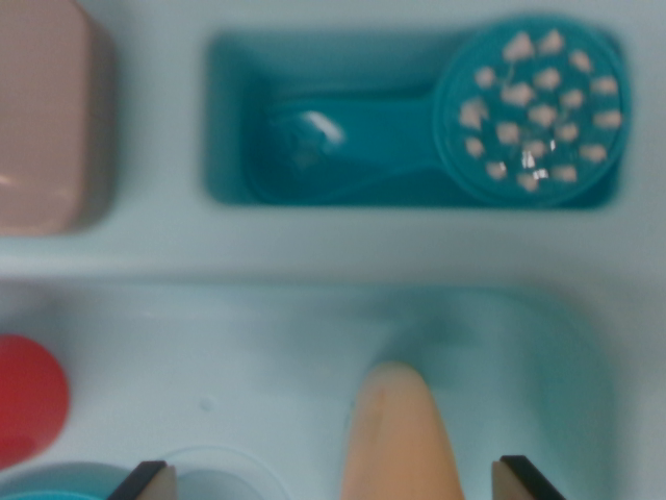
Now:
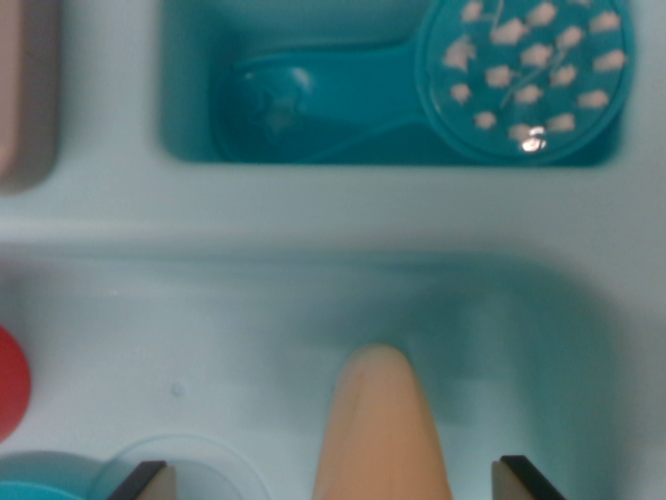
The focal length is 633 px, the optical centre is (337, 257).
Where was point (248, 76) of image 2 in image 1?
[276, 119]
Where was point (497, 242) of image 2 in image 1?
[507, 277]
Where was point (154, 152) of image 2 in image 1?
[199, 196]
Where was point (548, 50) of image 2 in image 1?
[553, 111]
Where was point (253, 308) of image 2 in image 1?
[275, 328]
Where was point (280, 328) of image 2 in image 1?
[300, 347]
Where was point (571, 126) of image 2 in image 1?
[574, 178]
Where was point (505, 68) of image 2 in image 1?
[514, 125]
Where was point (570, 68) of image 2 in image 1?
[573, 126]
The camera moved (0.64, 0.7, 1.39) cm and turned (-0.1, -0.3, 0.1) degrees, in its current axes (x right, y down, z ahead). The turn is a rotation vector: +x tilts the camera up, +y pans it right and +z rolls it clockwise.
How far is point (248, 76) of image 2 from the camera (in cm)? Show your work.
In image 1: (276, 119)
Lens distortion: small
Without the rotation = (276, 119) rotated by (0.1, 0.3, -0.1) degrees = (279, 118)
Parallax in y = 118 - 76 = 42 px
Pixels from centre = 118 - 257 = -139 px
Depth = (focal length × move down - pixels from centre × move ahead) / parallax = (633 × 0.7 - (-139) × 1.39) / 42 = (443.1 - (-193.21)) / 42 = 636.31 / 42 = 15.2 cm
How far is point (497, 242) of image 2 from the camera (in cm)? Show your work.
In image 1: (507, 277)
Lens distortion: small
Without the rotation = (507, 277) rotated by (0.1, 0.3, -0.1) degrees = (511, 276)
Parallax in y = 276 - 242 = 34 px
Pixels from centre = 276 - 257 = 19 px
Depth = (focal length × move down - pixels from centre × move ahead) / parallax = (633 × 0.7 - 19 × 1.39) / 34 = (443.1 - 26.41) / 34 = 416.69 / 34 = 12.3 cm
